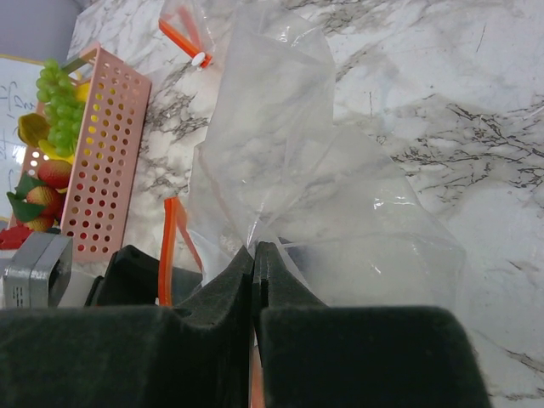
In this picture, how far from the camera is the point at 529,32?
211 mm

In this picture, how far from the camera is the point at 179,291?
271 mm

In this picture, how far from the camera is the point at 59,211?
428 mm

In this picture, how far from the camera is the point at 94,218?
423 mm

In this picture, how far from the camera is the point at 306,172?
280 mm

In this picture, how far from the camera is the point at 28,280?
190 mm

